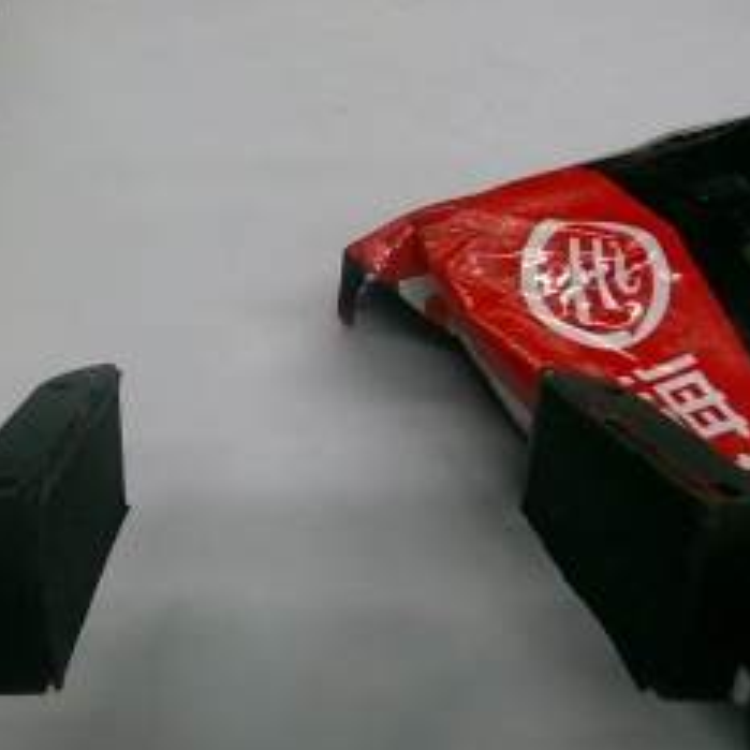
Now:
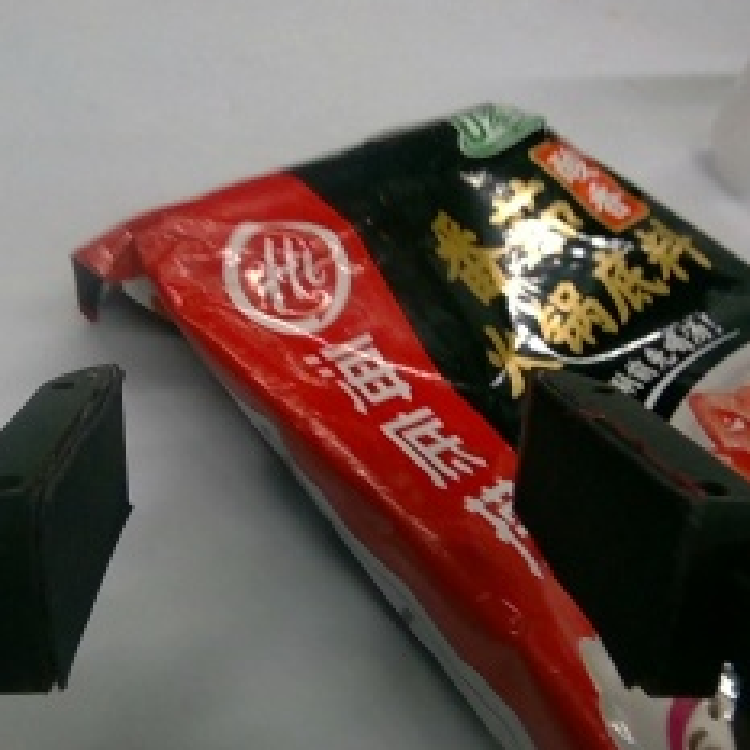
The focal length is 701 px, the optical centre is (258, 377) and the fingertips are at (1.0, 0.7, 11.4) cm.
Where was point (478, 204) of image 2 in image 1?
out of view
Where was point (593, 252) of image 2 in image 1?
out of view
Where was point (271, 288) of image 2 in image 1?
[576, 294]
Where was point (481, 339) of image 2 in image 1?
out of view
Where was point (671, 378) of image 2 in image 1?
out of view
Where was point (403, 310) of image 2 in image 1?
[736, 329]
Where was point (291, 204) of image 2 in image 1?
[596, 201]
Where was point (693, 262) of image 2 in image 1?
out of view
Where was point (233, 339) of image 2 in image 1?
[536, 349]
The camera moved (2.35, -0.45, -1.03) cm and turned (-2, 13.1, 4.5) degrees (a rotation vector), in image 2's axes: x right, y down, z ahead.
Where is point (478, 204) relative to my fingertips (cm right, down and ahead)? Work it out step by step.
Same point in image 1: out of view, so can't triangulate
Depth by eye ≈ 18.0 cm
Right of the camera = (x − centre x) × depth ÷ focal length = (478 − 258) × 18.0 ÷ 701 = 5.6 cm
Down from the camera = (y − centre y) × depth ÷ focal length = (204 − 377) × 18.0 ÷ 701 = -4.4 cm
Offset = (right, down, depth) − fingertips = (5.6, -4.4, 18.0) − (1.0, 0.7, 11.4) = (4.6, -5.1, 6.6) cm
Would the fingertips close on that exact spot? no
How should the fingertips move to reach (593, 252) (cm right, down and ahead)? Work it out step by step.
Same point in image 1: out of view, so can't triangulate
Depth by eye ≈ 17.4 cm
Right of the camera = (x − centre x) × depth ÷ focal length = (593 − 258) × 17.4 ÷ 701 = 8.3 cm
Down from the camera = (y − centre y) × depth ÷ focal length = (252 − 377) × 17.4 ÷ 701 = -3.1 cm
Offset = (right, down, depth) − fingertips = (8.3, -3.1, 17.4) − (1.0, 0.7, 11.4) = (7.3, -3.8, 6.0) cm
Would the fingertips close on that exact spot? no
